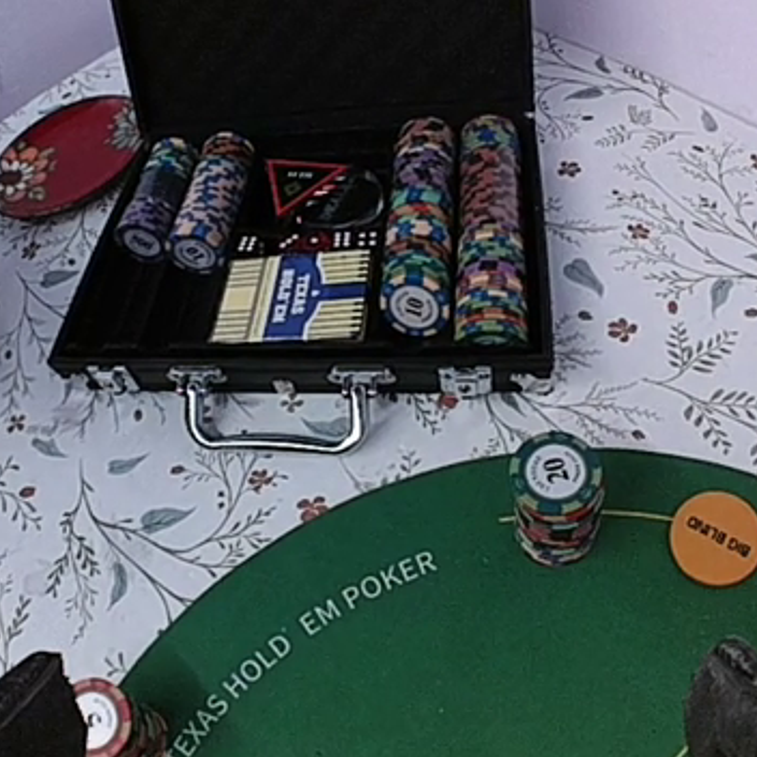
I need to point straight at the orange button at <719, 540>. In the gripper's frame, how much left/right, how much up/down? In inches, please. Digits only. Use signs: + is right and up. 6.5, -5.6
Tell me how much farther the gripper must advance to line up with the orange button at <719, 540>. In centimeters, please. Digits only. 17.8
